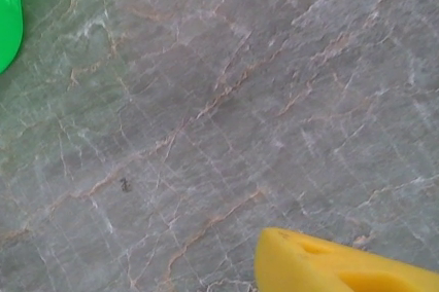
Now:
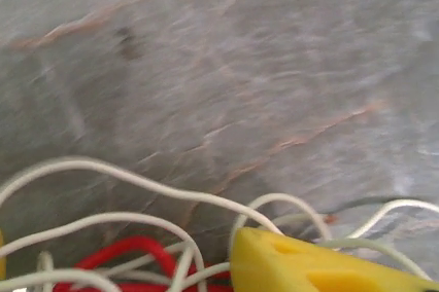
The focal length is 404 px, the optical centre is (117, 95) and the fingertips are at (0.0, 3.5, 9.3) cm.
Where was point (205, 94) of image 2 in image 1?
[164, 201]
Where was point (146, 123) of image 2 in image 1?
[140, 221]
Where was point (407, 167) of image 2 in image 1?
[296, 223]
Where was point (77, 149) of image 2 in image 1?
[112, 238]
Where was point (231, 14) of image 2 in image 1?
[169, 160]
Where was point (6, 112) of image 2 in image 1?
[81, 225]
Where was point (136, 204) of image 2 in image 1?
[142, 264]
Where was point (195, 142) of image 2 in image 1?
[164, 227]
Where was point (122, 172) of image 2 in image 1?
[133, 247]
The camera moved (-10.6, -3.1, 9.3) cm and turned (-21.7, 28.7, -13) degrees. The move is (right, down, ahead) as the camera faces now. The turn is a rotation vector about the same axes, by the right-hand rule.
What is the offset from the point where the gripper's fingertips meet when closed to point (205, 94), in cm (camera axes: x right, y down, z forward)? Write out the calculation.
Same point in image 1: (164, 201)
Lens distortion: small
With the camera's turn undone = (164, 201) rotated by (21.7, -28.7, 13) degrees = (-55, 29)
Parallax in x = -55 − 205 = -260 px
Pixels from centre = -55 − 117 = -172 px
Depth = (focal length × move right − pixels from centre × move ahead) ÷ parallax = (404 × (-10.6) − (-172) × 9.3) ÷ (-260) = (-4282.4 − (-1599.6)) ÷ (-260) = -2682.8 ÷ (-260) = 10.3 cm
Right of the camera = (x − centre x) × depth ÷ focal length = (205 − 117) × 10.3 ÷ 404 = 2.2 cm
Down from the camera = (y − centre y) × depth ÷ focal length = (94 − 95) × 10.3 ÷ 404 = 0.0 cm
Offset = (right, down, depth) − fingertips = (2.2, 0.0, 10.3) − (0.0, 3.5, 9.3) = (2.2, -3.5, 1.0) cm
Would the fingertips close on that exact spot? no
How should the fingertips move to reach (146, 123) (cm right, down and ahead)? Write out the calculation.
Same point in image 1: (140, 221)
Lens distortion: small
With the camera's turn undone = (140, 221) rotated by (21.7, -28.7, 13) degrees = (-86, 44)
Parallax in x = -86 − 146 = -232 px
Pixels from centre = -86 − 117 = -203 px
Depth = (focal length × move right − pixels from centre × move ahead) ÷ parallax = (404 × (-10.6) − (-203) × 9.3) ÷ (-232) = (-4282.4 − (-1887.9)) ÷ (-232) = -2394.5 ÷ (-232) = 10.3 cm
Right of the camera = (x − centre x) × depth ÷ focal length = (146 − 117) × 10.3 ÷ 404 = 0.7 cm
Down from the camera = (y − centre y) × depth ÷ focal length = (123 − 95) × 10.3 ÷ 404 = 0.7 cm
Offset = (right, down, depth) − fingertips = (0.7, 0.7, 10.3) − (0.0, 3.5, 9.3) = (0.7, -2.8, 1.0) cm
Would the fingertips close on that exact spot? no
